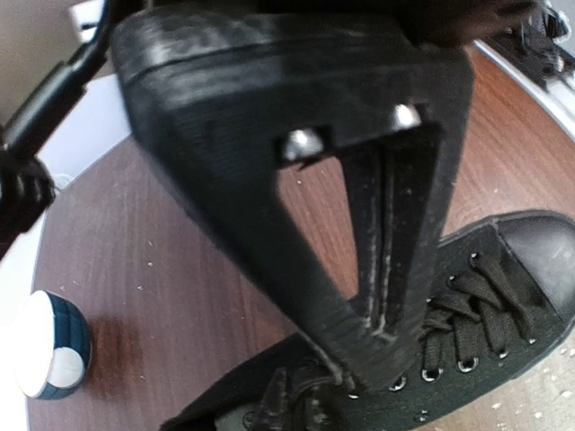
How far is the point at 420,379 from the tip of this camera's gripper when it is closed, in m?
0.055

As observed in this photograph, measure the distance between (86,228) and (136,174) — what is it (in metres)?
0.107

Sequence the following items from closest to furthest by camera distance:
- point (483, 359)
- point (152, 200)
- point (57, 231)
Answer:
point (483, 359), point (152, 200), point (57, 231)

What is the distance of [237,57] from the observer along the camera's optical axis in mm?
30

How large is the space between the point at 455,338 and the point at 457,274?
3.4cm

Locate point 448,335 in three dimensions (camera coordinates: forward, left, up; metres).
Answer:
(0.111, -0.065, -0.047)

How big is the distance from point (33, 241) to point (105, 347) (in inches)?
14.44

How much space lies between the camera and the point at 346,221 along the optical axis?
0.693 feet

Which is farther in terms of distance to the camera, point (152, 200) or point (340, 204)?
point (152, 200)

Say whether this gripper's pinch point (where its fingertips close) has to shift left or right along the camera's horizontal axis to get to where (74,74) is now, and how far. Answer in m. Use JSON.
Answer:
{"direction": "left", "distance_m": 0.041}

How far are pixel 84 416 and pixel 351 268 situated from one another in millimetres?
310

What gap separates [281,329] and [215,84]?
0.185m

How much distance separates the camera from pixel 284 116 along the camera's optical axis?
3.4 centimetres

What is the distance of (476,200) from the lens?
0.591ft

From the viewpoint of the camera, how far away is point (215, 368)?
19.7 cm

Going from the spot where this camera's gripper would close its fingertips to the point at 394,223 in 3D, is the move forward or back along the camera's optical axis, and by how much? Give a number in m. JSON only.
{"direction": "back", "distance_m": 0.026}

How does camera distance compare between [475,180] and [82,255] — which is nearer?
[475,180]

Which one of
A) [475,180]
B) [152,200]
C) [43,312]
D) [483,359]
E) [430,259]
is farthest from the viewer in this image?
[152,200]

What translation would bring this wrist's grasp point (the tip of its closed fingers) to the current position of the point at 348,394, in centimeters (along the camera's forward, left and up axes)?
(2.0, -2.1, -1.9)

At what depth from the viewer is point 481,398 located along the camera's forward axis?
5.10 inches

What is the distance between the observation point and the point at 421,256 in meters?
0.063

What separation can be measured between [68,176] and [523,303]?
2.382 feet

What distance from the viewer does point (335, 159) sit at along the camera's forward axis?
240mm

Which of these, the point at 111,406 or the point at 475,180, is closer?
the point at 475,180

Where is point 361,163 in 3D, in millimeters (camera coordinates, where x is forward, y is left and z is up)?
(77, -17, 16)

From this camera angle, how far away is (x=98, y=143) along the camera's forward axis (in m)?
0.475

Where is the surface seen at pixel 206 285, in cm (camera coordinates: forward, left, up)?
(23.1, 7.1, -4.9)
